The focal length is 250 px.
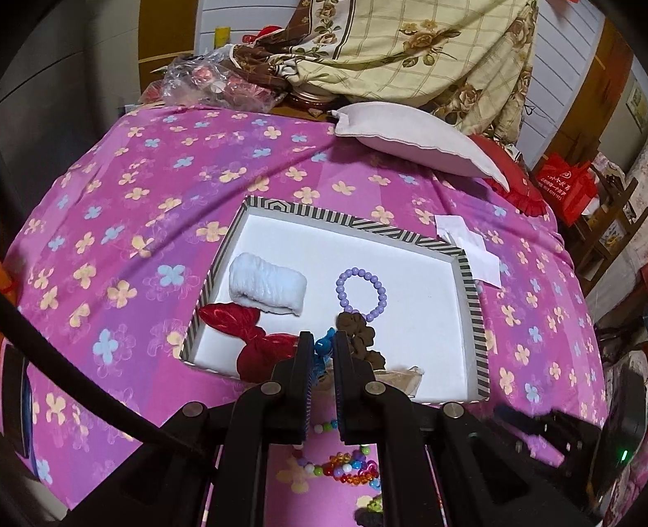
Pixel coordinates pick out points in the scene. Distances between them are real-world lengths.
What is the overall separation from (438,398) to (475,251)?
0.848 ft

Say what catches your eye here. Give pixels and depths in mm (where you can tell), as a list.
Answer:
- lilac bead bracelet (361,292)
- blue hair tie (324,346)
- striped-rim tray (472,282): 317 mm

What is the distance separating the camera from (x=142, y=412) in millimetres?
174

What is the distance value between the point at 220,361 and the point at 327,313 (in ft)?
0.427

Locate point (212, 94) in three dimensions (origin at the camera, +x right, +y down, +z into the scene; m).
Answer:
(-0.355, -0.546, 0.621)

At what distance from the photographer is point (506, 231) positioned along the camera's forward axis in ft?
1.608

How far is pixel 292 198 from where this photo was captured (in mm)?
391

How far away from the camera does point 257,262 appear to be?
25.7cm

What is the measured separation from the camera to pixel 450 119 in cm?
79.3

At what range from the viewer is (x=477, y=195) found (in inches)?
21.10

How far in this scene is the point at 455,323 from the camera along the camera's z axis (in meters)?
0.312

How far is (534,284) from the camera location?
41.4cm

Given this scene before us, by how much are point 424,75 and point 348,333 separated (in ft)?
2.759

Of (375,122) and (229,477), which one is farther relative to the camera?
(375,122)

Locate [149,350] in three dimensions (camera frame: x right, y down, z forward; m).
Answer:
(-0.189, 0.091, 0.215)

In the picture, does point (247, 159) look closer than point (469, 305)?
No

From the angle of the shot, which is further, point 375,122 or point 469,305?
point 375,122

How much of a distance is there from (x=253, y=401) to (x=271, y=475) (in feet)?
0.624
